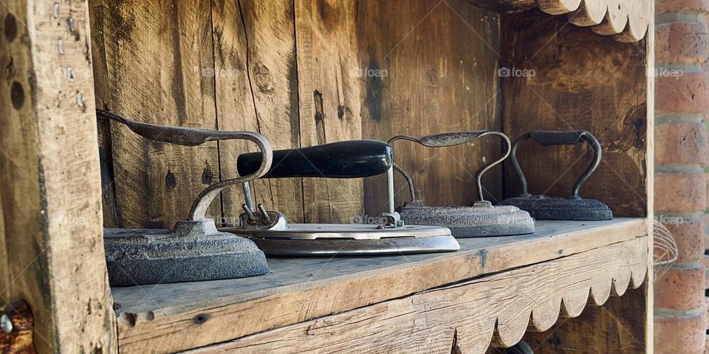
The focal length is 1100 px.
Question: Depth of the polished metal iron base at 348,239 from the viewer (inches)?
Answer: Looks like 34.3 in.

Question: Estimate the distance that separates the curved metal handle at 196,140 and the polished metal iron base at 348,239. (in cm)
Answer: Just about 16.4 cm.

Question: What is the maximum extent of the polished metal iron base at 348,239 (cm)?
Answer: My estimate is 18.6 cm.

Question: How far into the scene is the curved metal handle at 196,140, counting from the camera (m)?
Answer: The camera is 0.768 m from the curved metal handle at 196,140.

